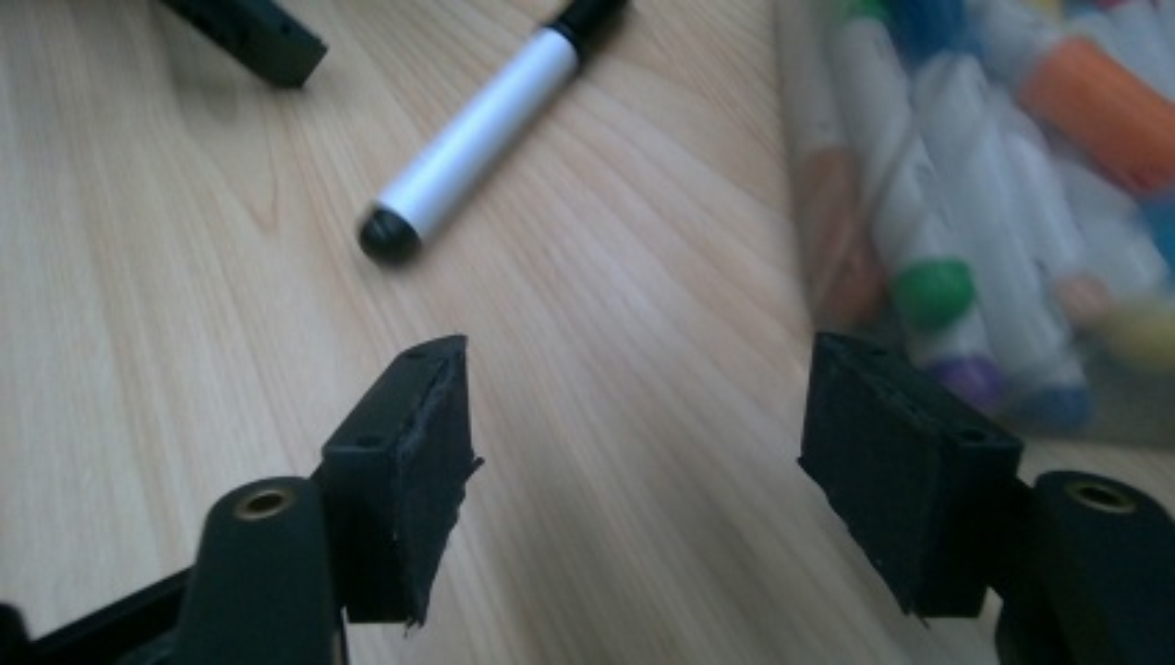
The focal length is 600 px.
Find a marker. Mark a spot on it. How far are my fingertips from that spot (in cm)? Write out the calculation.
Where the fingertips would meet: at (633, 368), depth ≈ 11.2 cm
Marker: at (422, 198), depth ≈ 15.2 cm
Forward = object depth − fingertip depth = 15.2 − 11.2 = 4.0 cm
Right of the fingertips ≈ -5.0 cm
Down from the fingertips ≈ -4.1 cm
Straight-line distance = √(forward² + right² + down²) = √(4.0² + (-5.0)² + (-4.1)²) = 7.6 cm
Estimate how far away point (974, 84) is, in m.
0.144
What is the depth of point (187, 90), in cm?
19.0
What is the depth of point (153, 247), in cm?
15.6
